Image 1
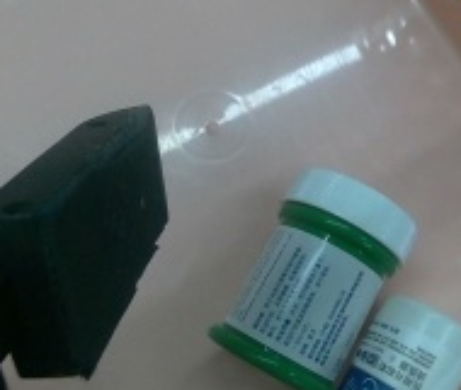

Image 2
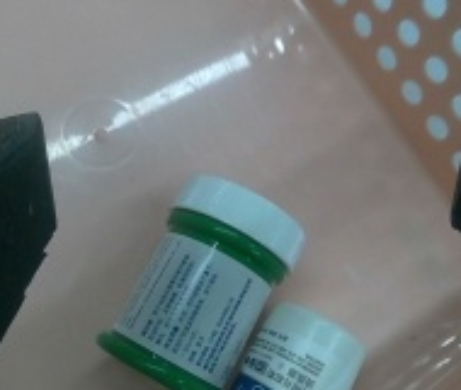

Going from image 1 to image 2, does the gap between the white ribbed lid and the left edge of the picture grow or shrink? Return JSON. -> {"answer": "shrink"}
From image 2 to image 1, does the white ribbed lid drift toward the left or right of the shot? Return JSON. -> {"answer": "right"}
